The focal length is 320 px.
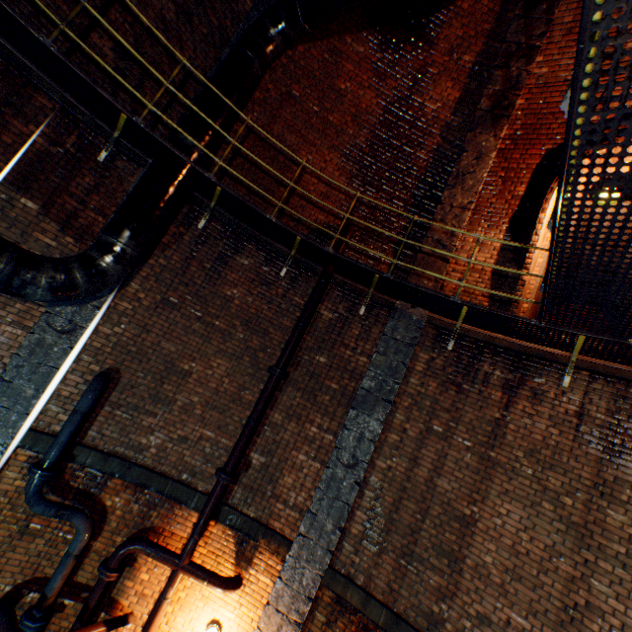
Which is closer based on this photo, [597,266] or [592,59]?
[592,59]

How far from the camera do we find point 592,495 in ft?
14.9

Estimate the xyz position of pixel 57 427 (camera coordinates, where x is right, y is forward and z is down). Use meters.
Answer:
(-4.31, 5.27, 1.85)

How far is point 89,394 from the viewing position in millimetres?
5098

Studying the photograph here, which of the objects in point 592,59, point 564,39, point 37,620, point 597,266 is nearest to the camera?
point 592,59

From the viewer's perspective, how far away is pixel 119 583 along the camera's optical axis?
538 centimetres

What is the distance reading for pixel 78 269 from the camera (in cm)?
437

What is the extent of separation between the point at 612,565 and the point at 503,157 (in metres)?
6.90

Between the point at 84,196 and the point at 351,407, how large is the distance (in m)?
5.95

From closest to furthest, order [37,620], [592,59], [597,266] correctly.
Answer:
[592,59] → [597,266] → [37,620]

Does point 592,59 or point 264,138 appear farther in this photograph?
point 264,138

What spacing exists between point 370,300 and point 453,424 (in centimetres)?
282

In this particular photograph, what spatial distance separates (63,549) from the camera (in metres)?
5.23

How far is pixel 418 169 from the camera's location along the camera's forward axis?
6902 mm

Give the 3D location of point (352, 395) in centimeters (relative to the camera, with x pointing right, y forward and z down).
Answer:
(71, 624, 157)

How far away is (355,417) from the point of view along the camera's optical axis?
19.5 feet

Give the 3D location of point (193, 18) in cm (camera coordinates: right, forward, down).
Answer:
(-220, 564, -532)

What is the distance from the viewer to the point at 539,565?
4508 millimetres

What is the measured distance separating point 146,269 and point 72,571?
17.1ft

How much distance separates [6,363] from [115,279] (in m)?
2.22

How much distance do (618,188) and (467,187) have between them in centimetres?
283

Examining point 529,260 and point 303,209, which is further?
point 303,209

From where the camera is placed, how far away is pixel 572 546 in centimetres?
442
